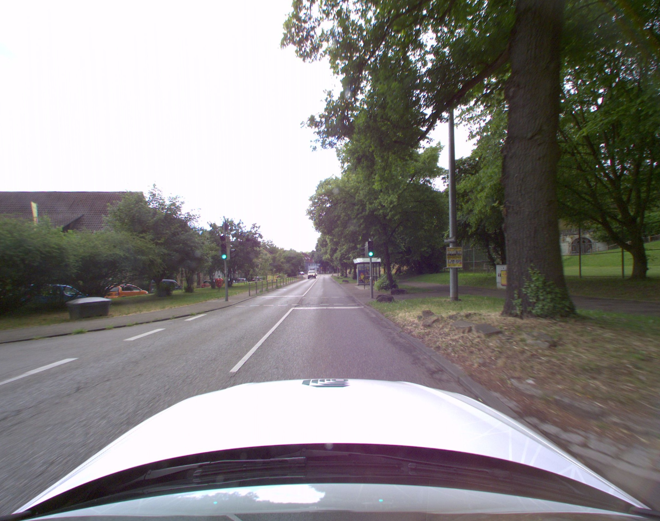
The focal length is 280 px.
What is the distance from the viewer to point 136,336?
743cm

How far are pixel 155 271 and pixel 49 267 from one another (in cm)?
502

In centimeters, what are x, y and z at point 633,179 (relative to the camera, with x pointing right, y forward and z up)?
(1238, 1210, 325)

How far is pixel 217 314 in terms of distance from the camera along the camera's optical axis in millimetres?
11213

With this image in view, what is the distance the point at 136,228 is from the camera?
17.5 m

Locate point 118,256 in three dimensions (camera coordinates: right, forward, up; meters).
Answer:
(-9.99, 13.05, 0.19)

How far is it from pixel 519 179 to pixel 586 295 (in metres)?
9.49

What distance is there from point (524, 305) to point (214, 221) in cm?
3012

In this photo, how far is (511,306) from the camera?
555 centimetres

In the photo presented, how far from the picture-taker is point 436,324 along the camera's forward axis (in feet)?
21.0

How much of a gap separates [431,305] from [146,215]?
678 inches

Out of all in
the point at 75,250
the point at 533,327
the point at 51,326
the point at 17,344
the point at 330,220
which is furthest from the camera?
the point at 330,220

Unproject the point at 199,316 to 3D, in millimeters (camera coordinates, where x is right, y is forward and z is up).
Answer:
(-5186, 10964, -2190)

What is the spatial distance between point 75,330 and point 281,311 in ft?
21.5

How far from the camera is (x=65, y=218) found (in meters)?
28.3

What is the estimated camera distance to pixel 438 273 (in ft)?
121

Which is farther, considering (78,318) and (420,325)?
(78,318)

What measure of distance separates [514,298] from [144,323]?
10544 mm

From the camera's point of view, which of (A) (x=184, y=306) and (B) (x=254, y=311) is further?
(A) (x=184, y=306)

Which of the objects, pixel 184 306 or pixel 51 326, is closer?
pixel 51 326

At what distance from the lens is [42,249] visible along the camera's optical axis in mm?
9223

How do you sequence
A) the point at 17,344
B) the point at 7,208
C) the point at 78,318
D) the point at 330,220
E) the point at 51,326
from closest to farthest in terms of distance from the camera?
the point at 17,344, the point at 51,326, the point at 78,318, the point at 330,220, the point at 7,208

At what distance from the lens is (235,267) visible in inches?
1214
